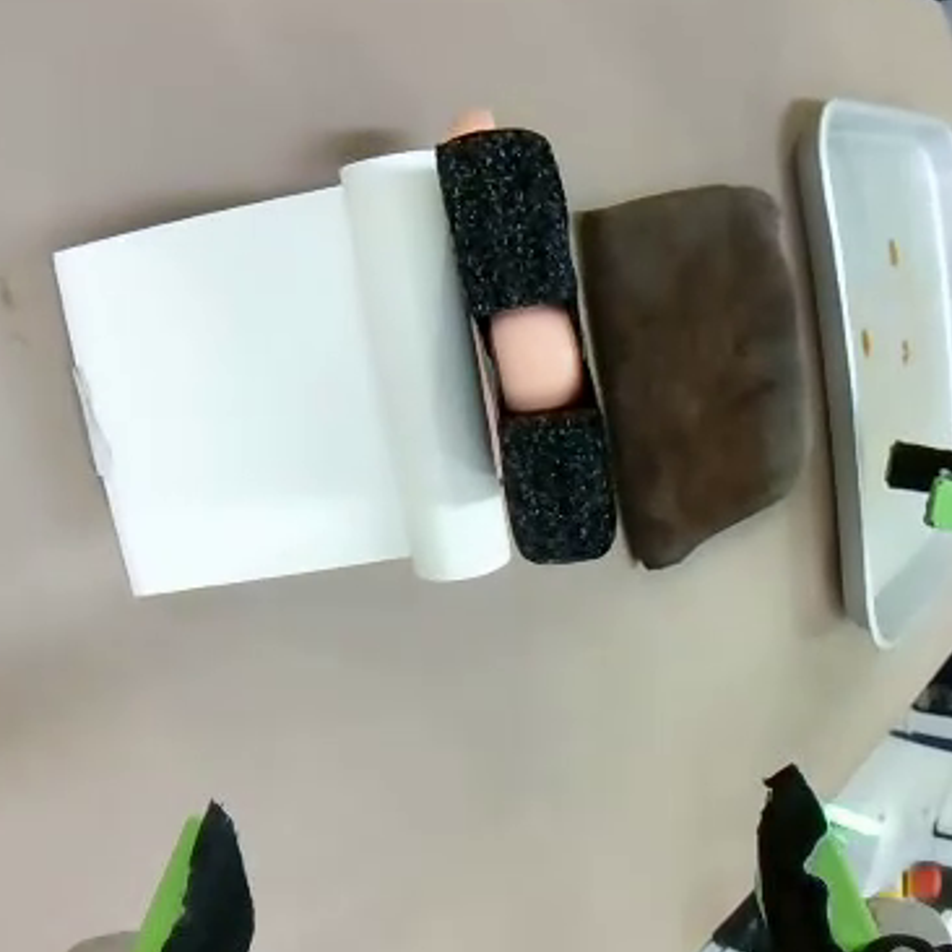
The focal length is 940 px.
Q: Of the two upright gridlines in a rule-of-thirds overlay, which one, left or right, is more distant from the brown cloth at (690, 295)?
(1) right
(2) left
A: (2) left
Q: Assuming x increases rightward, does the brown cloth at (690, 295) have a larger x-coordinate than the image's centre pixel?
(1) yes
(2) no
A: (1) yes
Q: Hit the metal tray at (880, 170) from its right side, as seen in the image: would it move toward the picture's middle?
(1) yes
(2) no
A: (1) yes
